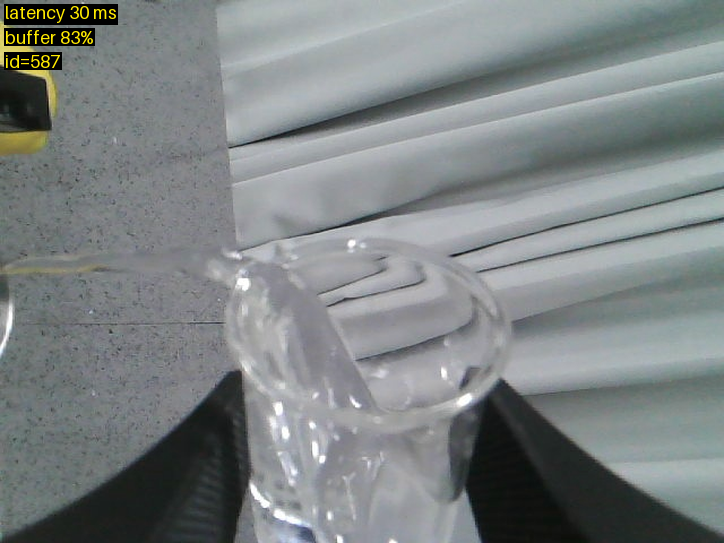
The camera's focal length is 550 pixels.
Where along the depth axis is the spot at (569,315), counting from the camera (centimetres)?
56.0 centimeters from the camera.
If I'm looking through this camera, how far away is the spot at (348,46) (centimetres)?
62.5 centimeters from the camera.
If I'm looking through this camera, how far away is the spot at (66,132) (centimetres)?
The spot at (66,132) sits about 41.2 centimeters away.
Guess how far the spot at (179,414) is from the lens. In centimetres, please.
Roughly 49.1 centimeters.
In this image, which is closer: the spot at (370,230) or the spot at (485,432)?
It looks like the spot at (485,432) is nearer.
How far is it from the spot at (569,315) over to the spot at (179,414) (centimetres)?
I get 38.4 centimeters.
